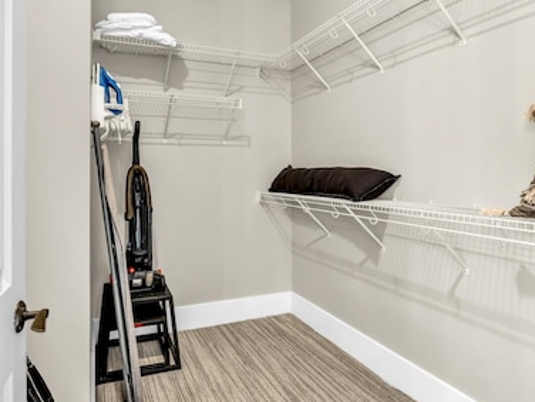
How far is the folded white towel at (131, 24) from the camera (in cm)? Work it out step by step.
Endpoints: (94, 25), (160, 26)
Actual span ≈ 37.7 cm
Span in the image = sqrt((160 - 94)^2 + (26 - 25)^2) = 66 px
Focal length ≈ 370 px
Distance = focal length * actual span / span in the image = 370 * 37.7 / 66 = 211.3 cm
